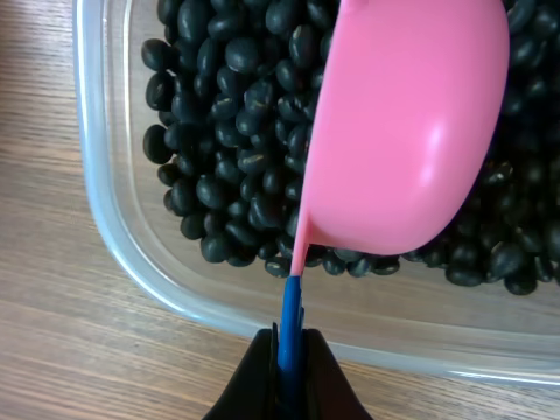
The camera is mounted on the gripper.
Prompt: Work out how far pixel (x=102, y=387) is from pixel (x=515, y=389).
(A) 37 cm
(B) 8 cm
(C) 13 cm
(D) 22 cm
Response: D

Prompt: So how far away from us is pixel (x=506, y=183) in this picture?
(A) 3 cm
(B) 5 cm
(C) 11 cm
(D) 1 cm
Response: C

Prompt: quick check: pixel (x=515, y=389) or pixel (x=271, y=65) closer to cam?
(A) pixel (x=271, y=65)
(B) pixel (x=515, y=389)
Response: A

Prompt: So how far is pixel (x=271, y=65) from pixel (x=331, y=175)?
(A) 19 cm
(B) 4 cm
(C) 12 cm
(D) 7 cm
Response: B

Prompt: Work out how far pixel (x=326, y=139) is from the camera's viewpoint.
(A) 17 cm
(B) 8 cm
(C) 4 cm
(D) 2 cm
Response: B

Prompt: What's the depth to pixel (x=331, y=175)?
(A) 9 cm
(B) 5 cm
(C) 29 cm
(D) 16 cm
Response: A

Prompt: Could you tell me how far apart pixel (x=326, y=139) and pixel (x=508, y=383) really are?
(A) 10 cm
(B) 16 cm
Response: B

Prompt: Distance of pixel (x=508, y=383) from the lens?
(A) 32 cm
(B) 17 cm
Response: B

